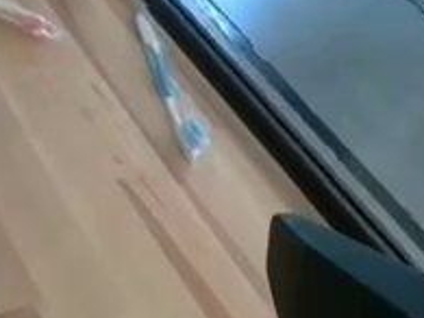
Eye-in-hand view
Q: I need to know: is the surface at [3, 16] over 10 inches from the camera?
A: yes
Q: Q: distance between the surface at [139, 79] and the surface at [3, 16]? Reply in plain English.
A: ~4.7 inches
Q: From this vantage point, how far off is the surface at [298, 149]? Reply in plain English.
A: 21.4 inches from the camera.
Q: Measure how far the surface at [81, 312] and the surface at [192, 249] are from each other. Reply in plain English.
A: I get 3.7 inches.
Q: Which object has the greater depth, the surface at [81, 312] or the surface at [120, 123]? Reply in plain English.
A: The surface at [120, 123] is the more distant one.
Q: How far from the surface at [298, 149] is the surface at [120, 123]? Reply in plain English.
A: Close to 5.3 inches.
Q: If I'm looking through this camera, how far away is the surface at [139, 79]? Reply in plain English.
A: About 21.7 inches.
